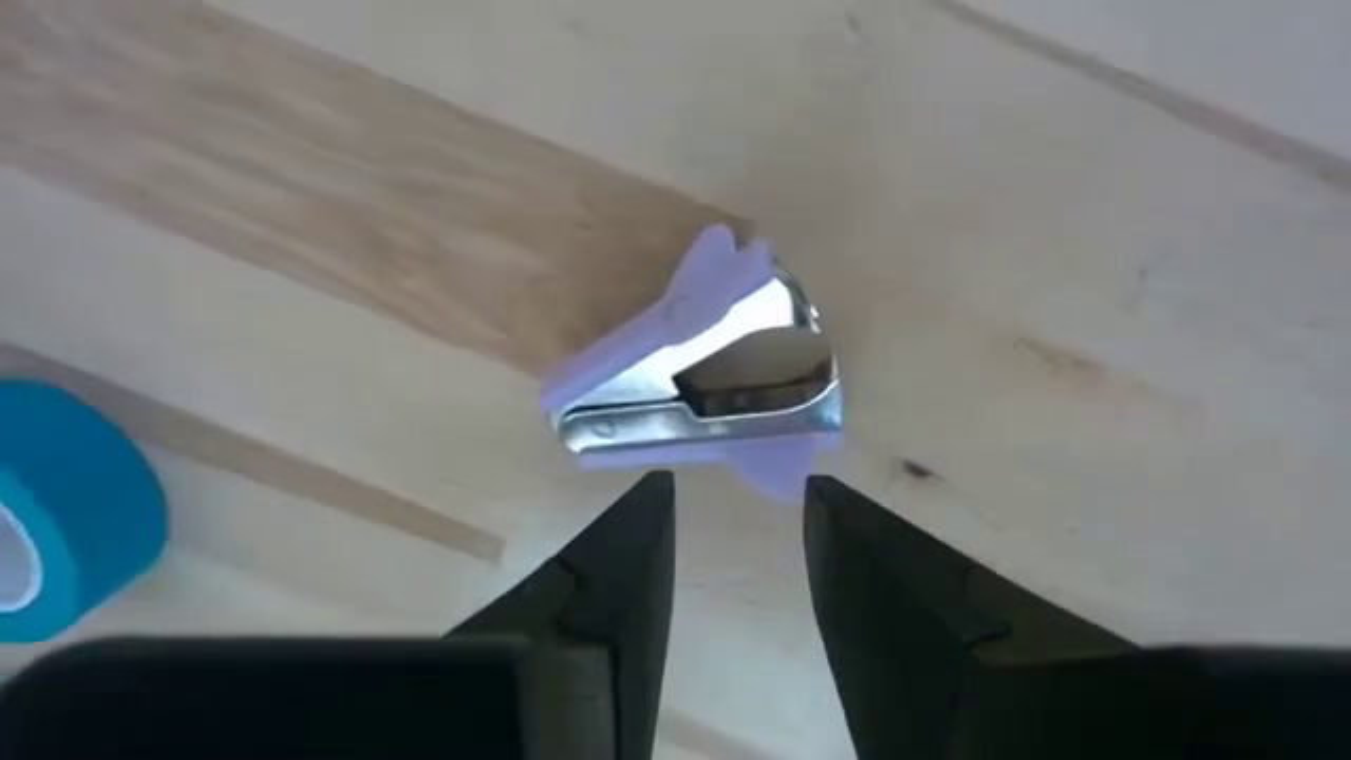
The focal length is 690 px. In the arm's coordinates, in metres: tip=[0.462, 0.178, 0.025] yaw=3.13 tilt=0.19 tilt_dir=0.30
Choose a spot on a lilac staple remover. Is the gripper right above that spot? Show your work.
Lilac staple remover: pixel (708, 381)
Spot straight below the gripper: (754, 428)
Gap right in the picture ≈ -0.010 m
Gap up in the picture ≈ 0.007 m
Picture right, in the arm's axes = (cos(yaw), sin(yaw)) = (cos(3.13), sin(3.13)) = (-1.000, 0.012)
Picture up, in the arm's axes = (-sin(yaw), cos(yaw)) = (-0.012, -1.000)
Move = gap right × picture right + gap up × picture up = -0.010 × (-1.000, 0.012) + 0.007 × (-0.012, -1.000) = (0.010, -0.007) m
Goal = tip + move = (0.462, 0.178) + (0.010, -0.007) = (0.472, 0.171) m
Length of the move = √(0.010² + (-0.007)²) = 0.012 m
Lined up (within 0.02 m)? 0.012 < 0.02, so yes
